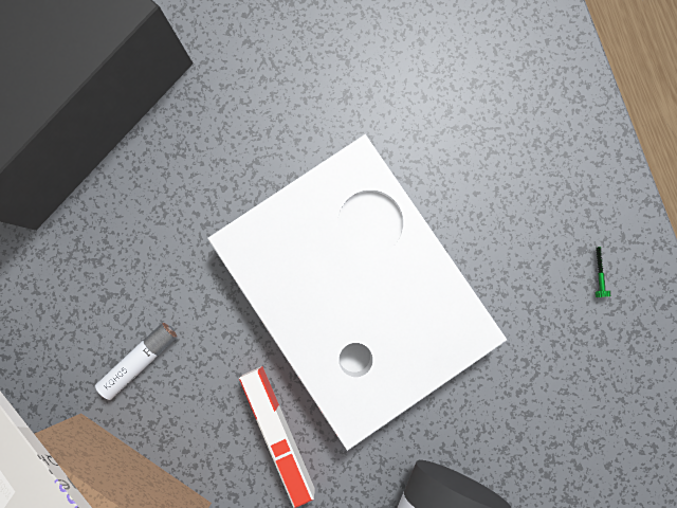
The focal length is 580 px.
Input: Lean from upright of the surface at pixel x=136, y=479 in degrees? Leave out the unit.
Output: 0
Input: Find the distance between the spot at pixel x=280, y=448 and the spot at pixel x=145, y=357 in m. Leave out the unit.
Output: 0.08
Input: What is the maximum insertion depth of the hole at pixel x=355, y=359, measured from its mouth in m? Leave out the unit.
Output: 0.02
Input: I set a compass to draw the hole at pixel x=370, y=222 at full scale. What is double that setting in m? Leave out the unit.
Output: 0.03
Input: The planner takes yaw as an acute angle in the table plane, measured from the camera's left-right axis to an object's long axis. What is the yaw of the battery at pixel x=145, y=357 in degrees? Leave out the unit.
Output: 44
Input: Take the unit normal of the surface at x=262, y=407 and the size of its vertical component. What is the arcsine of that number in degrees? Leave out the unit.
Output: 90
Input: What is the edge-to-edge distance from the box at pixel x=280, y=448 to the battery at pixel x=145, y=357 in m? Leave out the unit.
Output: 0.04
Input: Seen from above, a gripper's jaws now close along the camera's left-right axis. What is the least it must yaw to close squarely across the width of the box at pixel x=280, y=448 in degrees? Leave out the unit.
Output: 27
